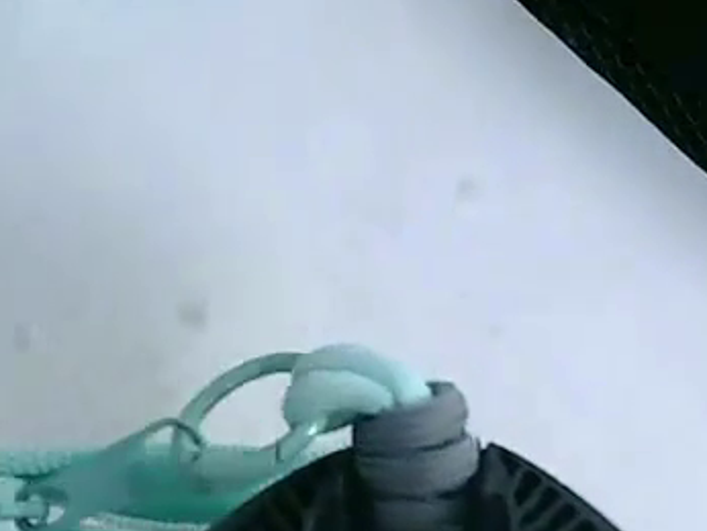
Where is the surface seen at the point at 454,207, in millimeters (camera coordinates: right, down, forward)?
(50, -29, 454)

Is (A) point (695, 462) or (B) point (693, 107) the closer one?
(A) point (695, 462)

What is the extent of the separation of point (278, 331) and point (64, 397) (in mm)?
88

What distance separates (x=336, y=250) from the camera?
425mm

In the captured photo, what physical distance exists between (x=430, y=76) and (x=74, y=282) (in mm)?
213

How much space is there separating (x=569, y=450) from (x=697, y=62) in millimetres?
394

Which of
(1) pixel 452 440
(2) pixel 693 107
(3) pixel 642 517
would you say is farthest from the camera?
(2) pixel 693 107

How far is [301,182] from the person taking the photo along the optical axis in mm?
438

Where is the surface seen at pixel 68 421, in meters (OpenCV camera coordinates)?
(-0.106, 0.059, 0.358)

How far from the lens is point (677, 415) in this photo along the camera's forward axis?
0.426 meters

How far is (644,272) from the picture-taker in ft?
1.521

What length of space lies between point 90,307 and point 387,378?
27.3 centimetres

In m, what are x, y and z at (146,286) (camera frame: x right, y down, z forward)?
(-0.084, 0.009, 0.392)

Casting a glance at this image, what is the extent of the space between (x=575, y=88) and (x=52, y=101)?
0.270 meters

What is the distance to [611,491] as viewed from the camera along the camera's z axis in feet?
1.306

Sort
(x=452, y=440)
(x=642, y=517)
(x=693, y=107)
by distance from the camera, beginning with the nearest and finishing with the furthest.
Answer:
(x=452, y=440) < (x=642, y=517) < (x=693, y=107)

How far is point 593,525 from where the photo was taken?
0.112 meters

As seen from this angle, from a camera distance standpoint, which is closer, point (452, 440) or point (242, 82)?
point (452, 440)

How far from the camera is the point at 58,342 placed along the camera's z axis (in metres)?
0.372

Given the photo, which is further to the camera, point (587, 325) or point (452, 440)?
point (587, 325)

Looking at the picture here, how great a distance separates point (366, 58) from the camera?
1.592 ft

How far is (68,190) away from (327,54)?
0.150m

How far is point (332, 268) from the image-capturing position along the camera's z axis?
1.379ft
